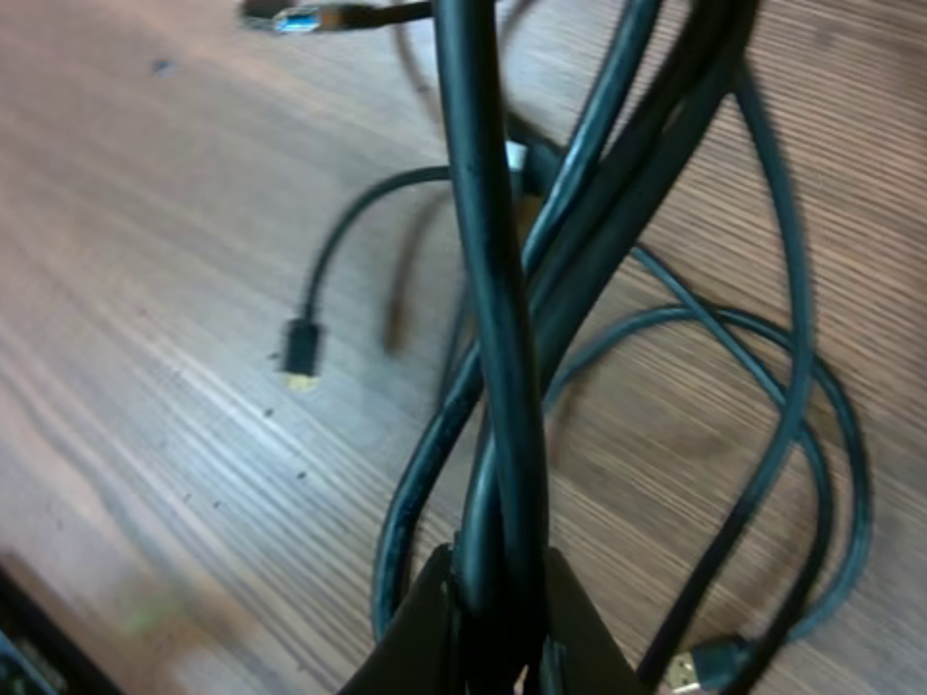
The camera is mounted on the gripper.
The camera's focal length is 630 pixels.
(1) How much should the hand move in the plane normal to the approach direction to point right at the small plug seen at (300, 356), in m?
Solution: Go 0.093 metres left and 0.052 metres down.
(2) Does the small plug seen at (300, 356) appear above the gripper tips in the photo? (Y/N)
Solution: Y.
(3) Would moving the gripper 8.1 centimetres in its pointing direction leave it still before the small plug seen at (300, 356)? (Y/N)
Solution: Y
